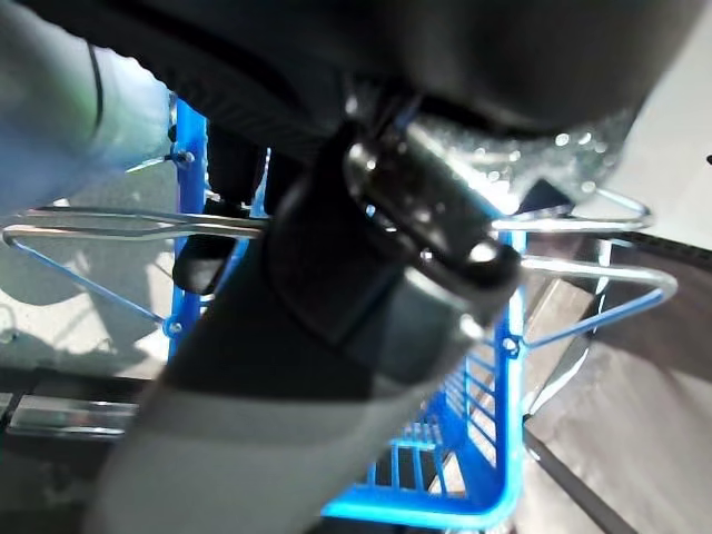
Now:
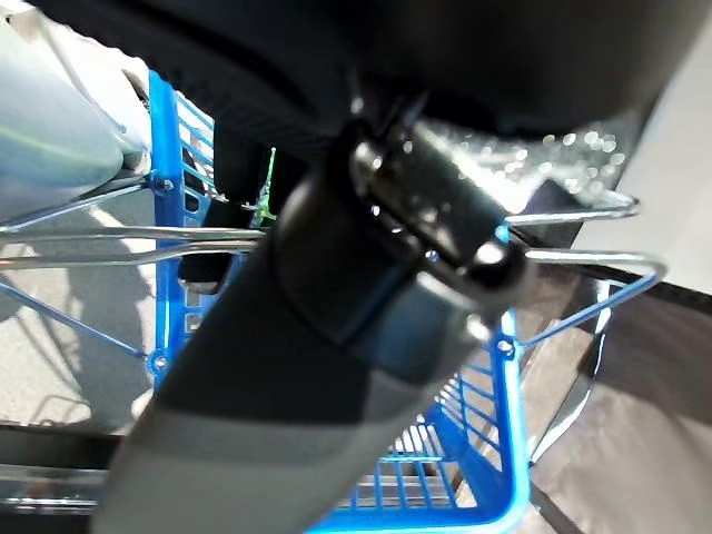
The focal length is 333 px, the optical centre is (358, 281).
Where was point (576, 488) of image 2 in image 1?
[571, 437]
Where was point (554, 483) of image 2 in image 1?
[550, 432]
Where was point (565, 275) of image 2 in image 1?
[568, 236]
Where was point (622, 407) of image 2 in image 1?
[618, 364]
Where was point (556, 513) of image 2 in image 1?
[551, 459]
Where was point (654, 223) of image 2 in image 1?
[657, 180]
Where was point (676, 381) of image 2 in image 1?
[672, 337]
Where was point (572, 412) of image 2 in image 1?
[570, 368]
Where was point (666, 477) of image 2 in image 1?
[657, 427]
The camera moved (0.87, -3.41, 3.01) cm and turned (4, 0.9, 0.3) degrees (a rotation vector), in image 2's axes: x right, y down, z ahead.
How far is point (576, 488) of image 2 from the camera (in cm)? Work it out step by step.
Same point in image 1: (571, 437)
Lens distortion: small
Corrected for the turn = (571, 437) rotated by (-4, -0.9, -0.3) degrees = (572, 463)
Shift in y = 463 - 488 = -25 px
Pixels from centre = 463 - 281 = 182 px
Depth = (focal length * move down - pixels from centre * move ahead) / shift = (333 * (-3.41) - 182 * 3.01) / (-25) = (-1135.53 - 547.82) / (-25) = -1683.35 / (-25) = 67.3 cm
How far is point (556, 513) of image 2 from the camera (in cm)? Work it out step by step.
Same point in image 1: (551, 459)
Lens distortion: small
Corrected for the turn = (551, 459) rotated by (-4, -0.9, -0.3) degrees = (553, 487)
Shift in y = 487 - 513 = -26 px
Pixels from centre = 487 - 281 = 206 px
Depth = (focal length * move down - pixels from centre * move ahead) / shift = (333 * (-3.41) - 206 * 3.01) / (-26) = (-1135.53 - 620.06) / (-26) = -1755.59 / (-26) = 67.5 cm
